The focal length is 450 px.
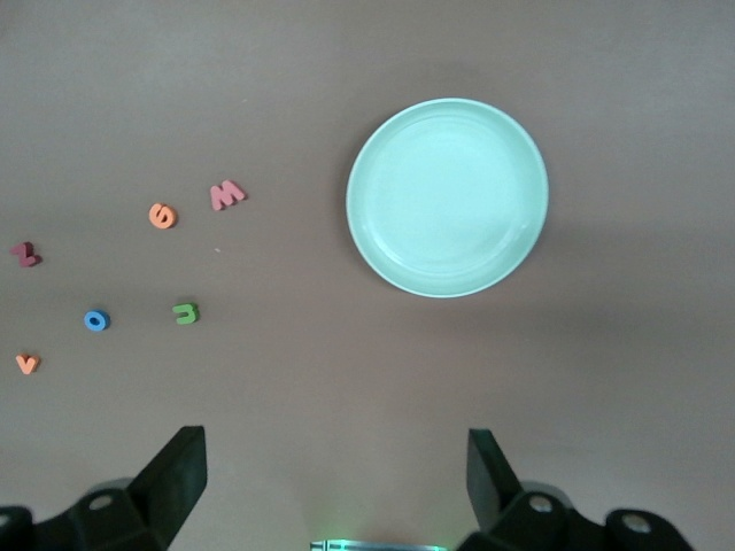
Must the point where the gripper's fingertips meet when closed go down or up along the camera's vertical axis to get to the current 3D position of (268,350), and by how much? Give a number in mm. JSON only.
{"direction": "down", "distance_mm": 28}

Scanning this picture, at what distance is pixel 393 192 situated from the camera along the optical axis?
45.9cm

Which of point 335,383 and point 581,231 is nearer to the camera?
point 581,231

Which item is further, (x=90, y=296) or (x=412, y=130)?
(x=90, y=296)

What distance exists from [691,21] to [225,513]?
78.1cm

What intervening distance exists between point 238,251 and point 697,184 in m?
0.488

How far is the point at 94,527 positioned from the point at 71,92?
1.594ft

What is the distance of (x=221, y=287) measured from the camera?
0.505 meters

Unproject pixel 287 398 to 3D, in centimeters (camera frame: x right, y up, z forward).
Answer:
(-10.2, -15.1, 54.9)

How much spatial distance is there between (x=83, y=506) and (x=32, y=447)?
641mm

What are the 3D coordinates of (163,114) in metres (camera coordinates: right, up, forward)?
(-0.210, 0.165, 0.447)

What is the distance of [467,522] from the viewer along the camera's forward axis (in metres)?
0.601

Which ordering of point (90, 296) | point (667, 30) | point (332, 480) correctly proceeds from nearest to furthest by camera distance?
point (667, 30)
point (90, 296)
point (332, 480)

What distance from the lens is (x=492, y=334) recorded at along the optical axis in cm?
51.2

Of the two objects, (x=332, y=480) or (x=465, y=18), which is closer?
(x=465, y=18)

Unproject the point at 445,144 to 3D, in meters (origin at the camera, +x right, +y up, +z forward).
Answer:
(0.074, 0.133, 0.444)

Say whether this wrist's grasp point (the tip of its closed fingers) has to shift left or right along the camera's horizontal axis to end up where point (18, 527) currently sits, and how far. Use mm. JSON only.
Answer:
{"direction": "left", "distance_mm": 66}

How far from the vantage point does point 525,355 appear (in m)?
0.518

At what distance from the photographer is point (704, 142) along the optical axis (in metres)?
0.439

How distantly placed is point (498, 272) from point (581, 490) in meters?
0.335

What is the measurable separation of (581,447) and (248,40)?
0.599m

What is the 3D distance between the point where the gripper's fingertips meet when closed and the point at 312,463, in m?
0.459

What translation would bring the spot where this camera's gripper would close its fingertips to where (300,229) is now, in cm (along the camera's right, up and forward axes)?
(-6.5, 11.2, 31.7)

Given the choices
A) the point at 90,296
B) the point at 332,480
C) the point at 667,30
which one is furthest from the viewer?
the point at 332,480

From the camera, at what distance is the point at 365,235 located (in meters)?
0.463

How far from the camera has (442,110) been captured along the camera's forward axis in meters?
0.426

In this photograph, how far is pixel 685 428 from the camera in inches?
21.29
